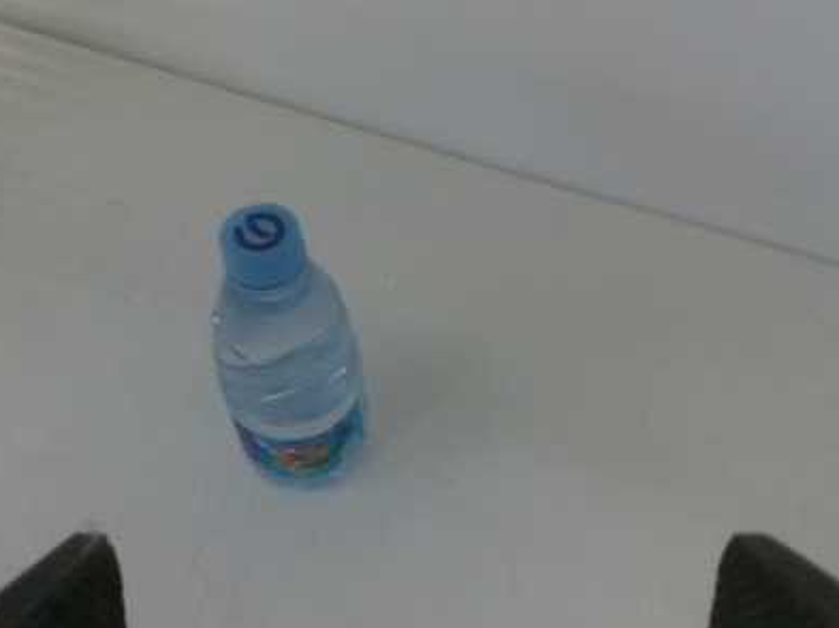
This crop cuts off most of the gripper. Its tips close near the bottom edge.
What's the approach-axis offset to the bottle from the fingertips?
269 mm
State whether the bottle appears left or right of the gripper.
left
